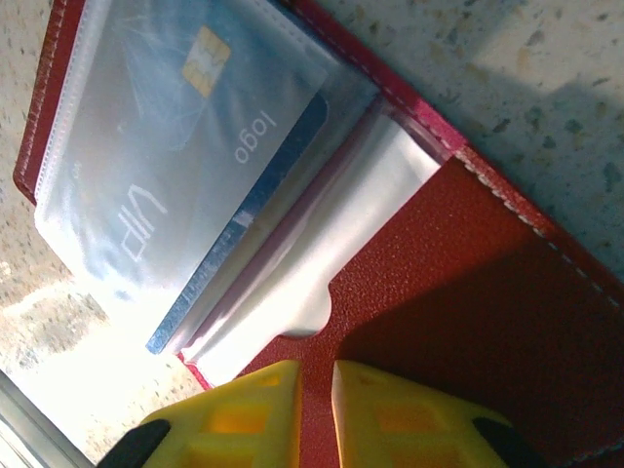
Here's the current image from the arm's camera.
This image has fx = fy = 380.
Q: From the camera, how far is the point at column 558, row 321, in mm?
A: Roughly 67 mm.
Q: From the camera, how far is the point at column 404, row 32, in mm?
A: Roughly 69 mm.
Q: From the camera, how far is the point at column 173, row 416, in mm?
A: Roughly 64 mm.
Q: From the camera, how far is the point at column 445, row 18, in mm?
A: Roughly 65 mm.
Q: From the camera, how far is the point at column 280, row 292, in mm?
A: Roughly 93 mm.
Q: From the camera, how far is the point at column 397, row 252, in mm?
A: Roughly 77 mm.
